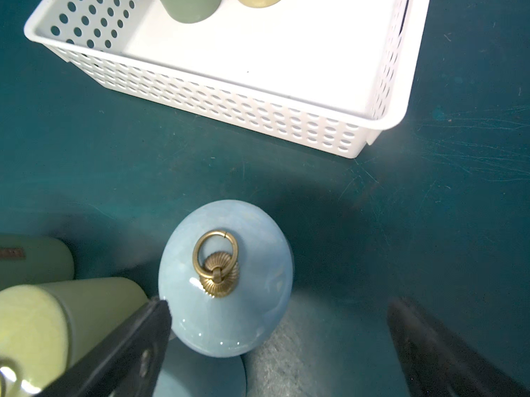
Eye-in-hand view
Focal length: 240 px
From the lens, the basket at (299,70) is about 28 centimetres away.
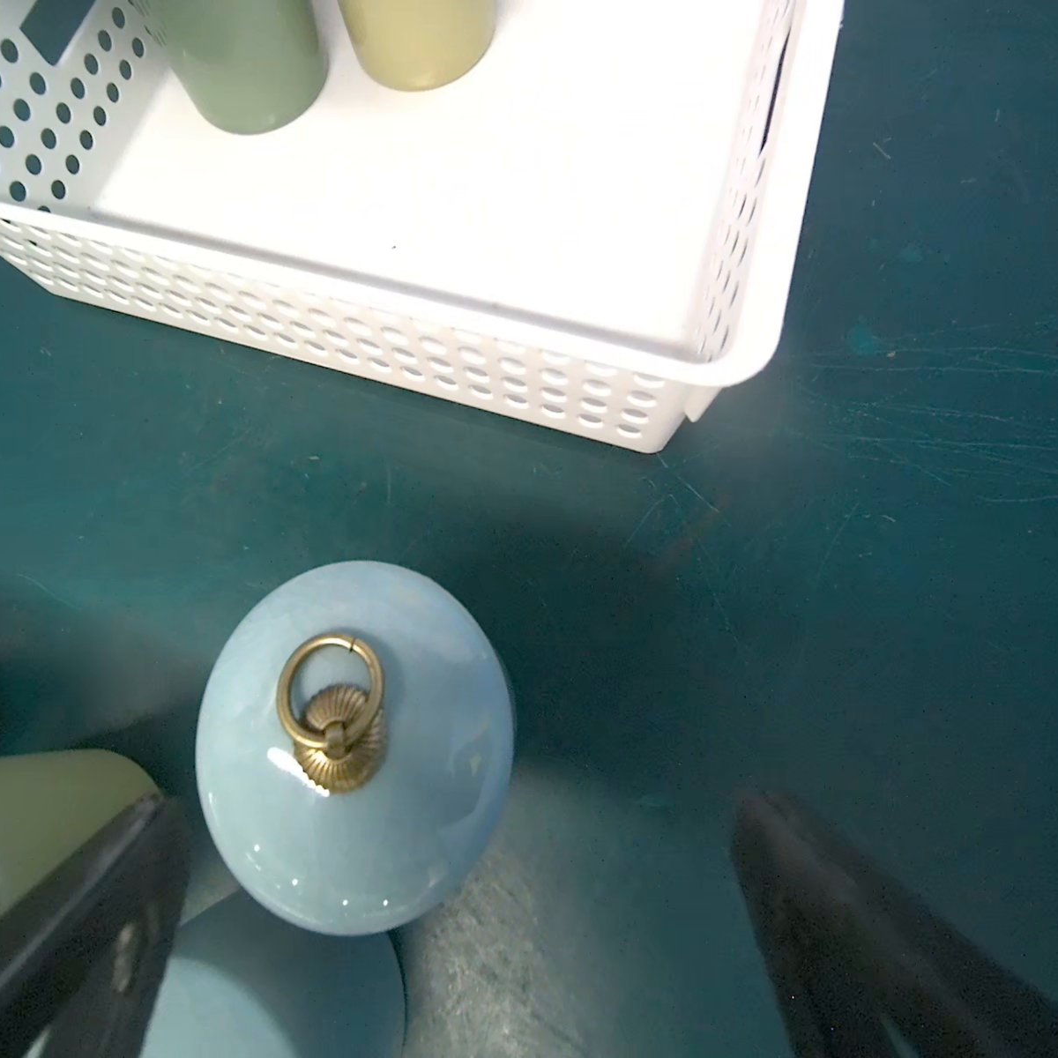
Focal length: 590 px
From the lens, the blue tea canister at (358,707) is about 14 centimetres away.
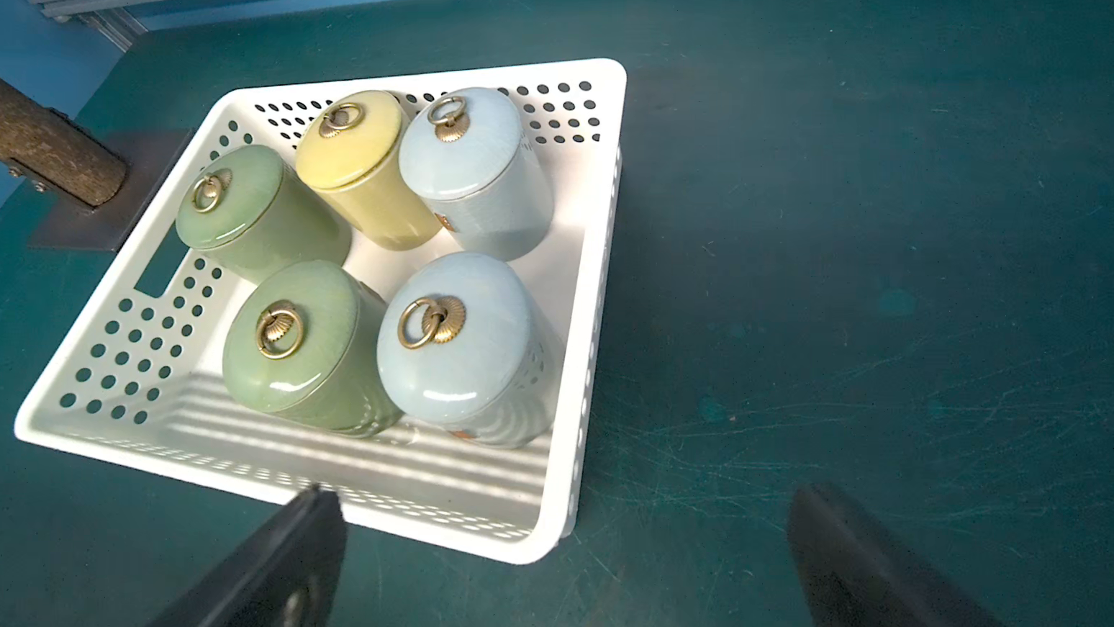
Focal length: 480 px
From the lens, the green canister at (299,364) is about 25 centimetres away.
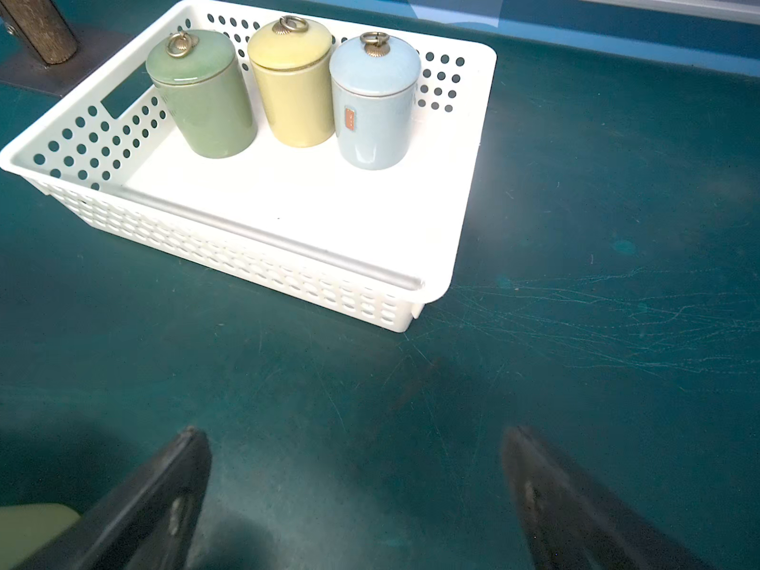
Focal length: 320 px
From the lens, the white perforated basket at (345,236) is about 30 centimetres away.
